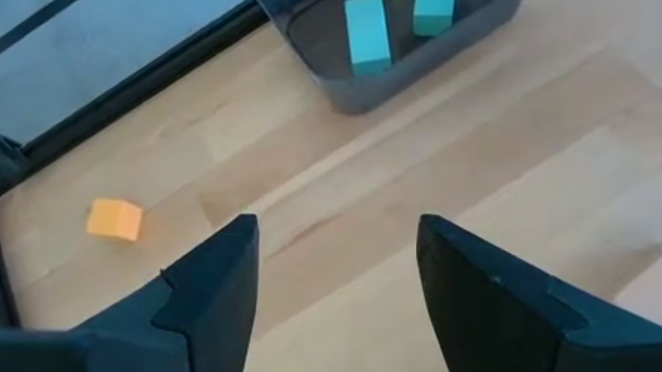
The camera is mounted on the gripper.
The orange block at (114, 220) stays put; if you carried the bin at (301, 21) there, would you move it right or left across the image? left
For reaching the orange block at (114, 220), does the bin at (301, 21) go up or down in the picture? down
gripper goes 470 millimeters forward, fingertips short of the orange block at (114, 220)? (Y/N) N
